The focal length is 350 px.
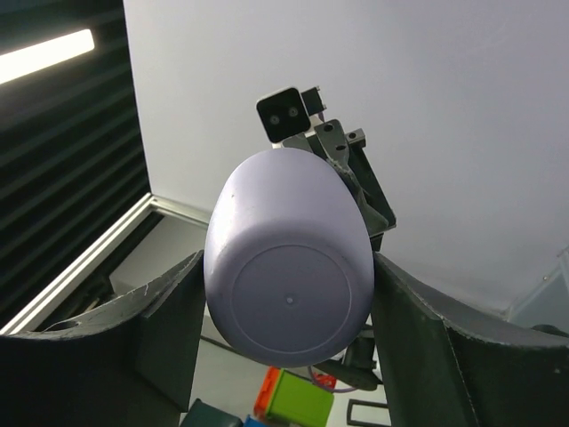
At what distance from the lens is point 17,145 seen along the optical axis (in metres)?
2.028

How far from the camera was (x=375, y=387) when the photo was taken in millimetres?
561

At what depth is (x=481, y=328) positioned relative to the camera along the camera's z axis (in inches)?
2.66

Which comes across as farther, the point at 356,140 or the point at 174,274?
the point at 356,140

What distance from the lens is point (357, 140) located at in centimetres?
29.7

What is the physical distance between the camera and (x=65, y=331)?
67 mm

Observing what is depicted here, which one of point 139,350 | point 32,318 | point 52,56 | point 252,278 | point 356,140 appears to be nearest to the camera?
point 139,350

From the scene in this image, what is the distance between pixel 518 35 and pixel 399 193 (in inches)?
12.20

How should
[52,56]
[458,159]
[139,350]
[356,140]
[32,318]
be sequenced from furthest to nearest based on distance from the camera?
[52,56]
[32,318]
[458,159]
[356,140]
[139,350]

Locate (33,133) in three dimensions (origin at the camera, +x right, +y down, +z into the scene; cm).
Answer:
(-156.5, -51.5, 209.3)

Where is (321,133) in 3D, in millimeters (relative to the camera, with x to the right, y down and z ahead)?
(24, -68, 282)

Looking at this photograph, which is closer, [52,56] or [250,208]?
[250,208]

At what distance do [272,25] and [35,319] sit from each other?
710 mm

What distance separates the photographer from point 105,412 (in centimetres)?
6.8

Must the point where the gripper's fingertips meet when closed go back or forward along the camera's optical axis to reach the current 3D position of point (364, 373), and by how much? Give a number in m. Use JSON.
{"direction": "forward", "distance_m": 0.393}

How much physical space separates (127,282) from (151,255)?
307 mm

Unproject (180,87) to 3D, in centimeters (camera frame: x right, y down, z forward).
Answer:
(-22.1, -26.0, 68.9)

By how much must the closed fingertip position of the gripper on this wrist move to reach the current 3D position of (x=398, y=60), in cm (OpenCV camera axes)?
(16.6, -26.1, 38.4)

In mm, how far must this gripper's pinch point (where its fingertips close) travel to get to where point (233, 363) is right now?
3013

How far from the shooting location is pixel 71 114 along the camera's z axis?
2.270 metres

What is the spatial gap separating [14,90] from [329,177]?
244.3 cm

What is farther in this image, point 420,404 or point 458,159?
point 458,159

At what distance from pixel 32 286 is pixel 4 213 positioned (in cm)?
65.4

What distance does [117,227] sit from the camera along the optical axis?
83.6 centimetres

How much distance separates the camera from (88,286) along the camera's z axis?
293.0cm

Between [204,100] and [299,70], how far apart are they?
0.685 ft

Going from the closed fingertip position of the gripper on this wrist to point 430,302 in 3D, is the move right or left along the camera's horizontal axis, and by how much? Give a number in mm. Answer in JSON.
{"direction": "right", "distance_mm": 37}
